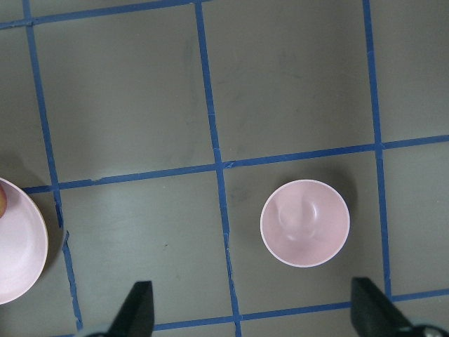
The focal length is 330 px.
[INFO] gripper lateral delta to the bowl at (304, 217) (inches; count right as positive): 4.0
[INFO] jaw tip to the apple at (3, 203) distance (inches): 17.4
[INFO] forward reach from the jaw tips to the bowl at (304, 217) (inches): 12.7
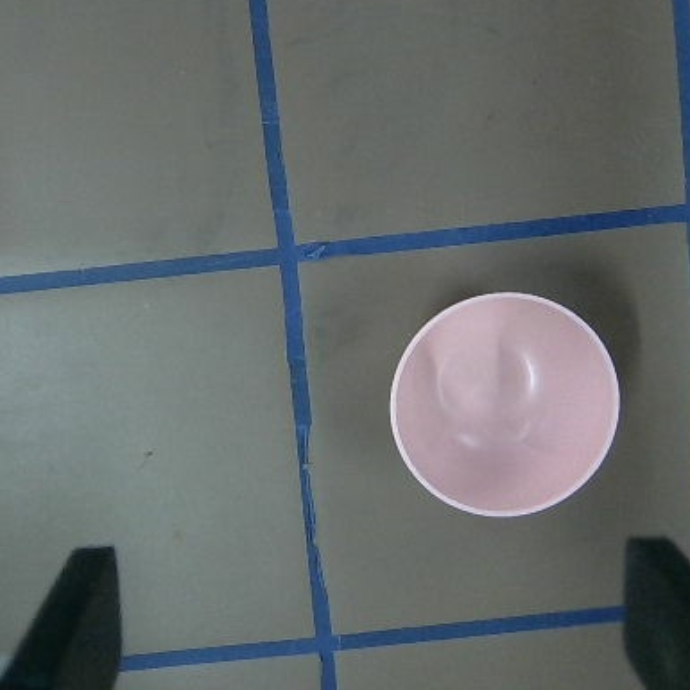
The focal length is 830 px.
[INFO] gripper lateral delta to the bowl at (506, 389) (inches; count right as positive): 4.0
[INFO] forward reach from the jaw tips to the bowl at (506, 389) (inches): 12.7
